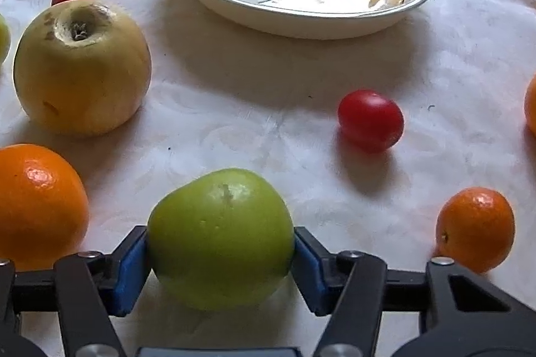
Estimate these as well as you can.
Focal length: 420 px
Prompt: If a robot cleared objects in order of distance from the camera, nearest first, would the green apple located at x=219, y=237 be cleared before the large yellowish apple located at x=83, y=67? Return JSON.
Response: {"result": "yes"}

Prompt: Pulled directly away from the camera, would the large yellowish apple located at x=83, y=67 lead the way ahead of the green apple located at x=219, y=237? Return JSON.
Response: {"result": "yes"}

Prompt: If the gripper were lined up over the large yellowish apple located at x=83, y=67 but meant to reach the green apple located at x=219, y=237, which way should it shift in the image, left or right? Return JSON.
Response: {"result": "right"}

Prompt: If a divider were set up midway between the large yellowish apple located at x=83, y=67 and the green apple located at x=219, y=237, which compartment would the green apple located at x=219, y=237 end up in, from the camera's view: right or left? Return JSON.
Response: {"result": "right"}

